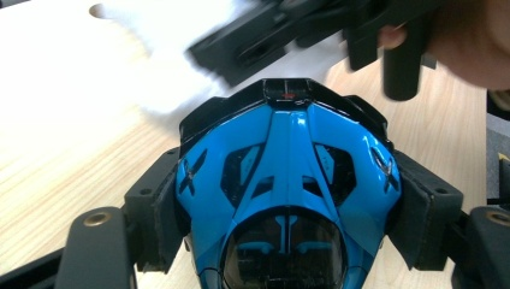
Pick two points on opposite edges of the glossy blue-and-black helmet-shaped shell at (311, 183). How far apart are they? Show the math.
Physical size: about 6.0 cm
Opposite edges: (175, 183), (399, 183)
Apparent size = 399 - 175 = 224 px
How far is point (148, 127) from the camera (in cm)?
25.3
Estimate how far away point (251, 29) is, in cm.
10.6
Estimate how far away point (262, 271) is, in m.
0.07
